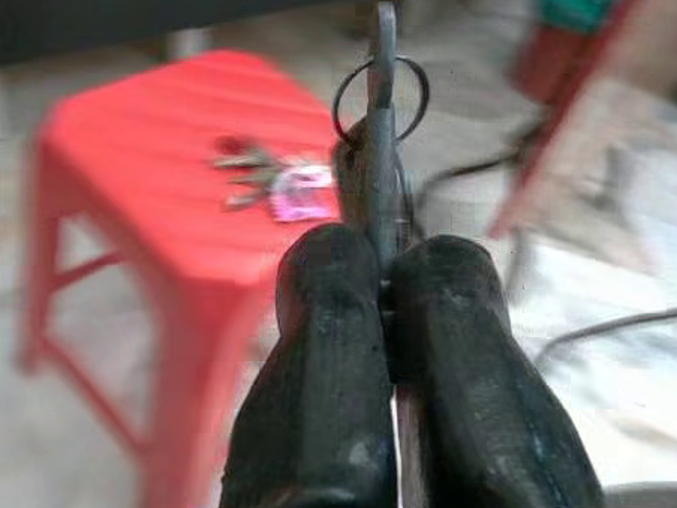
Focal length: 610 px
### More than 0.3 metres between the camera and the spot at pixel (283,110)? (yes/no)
Yes

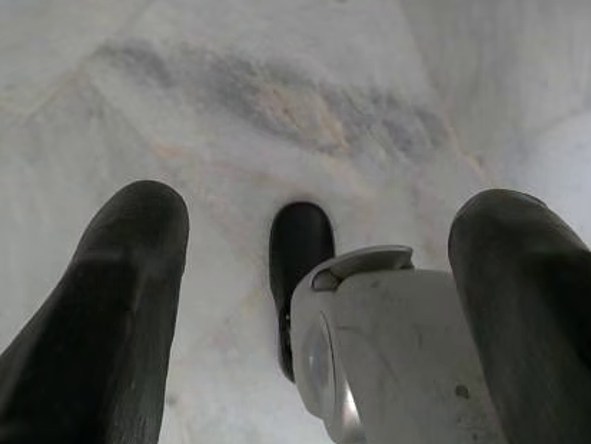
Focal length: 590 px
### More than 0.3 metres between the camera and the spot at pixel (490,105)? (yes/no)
Yes

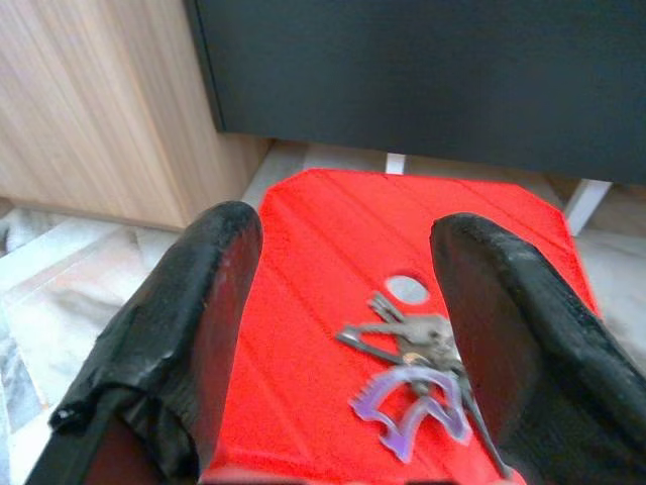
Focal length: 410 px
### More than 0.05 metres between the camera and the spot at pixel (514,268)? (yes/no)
Yes

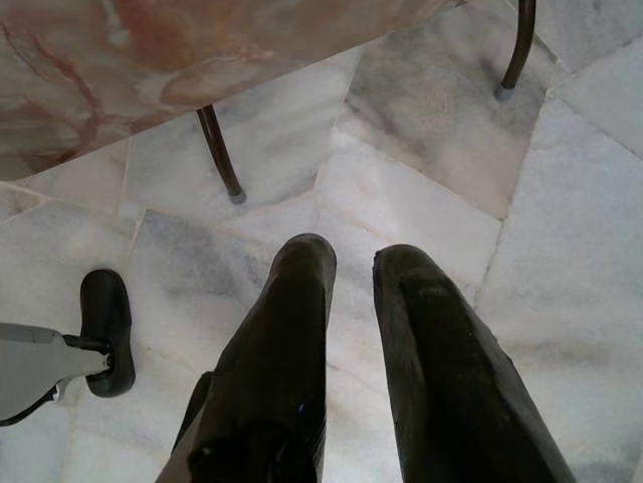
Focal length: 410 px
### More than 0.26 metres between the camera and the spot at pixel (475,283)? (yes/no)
Yes

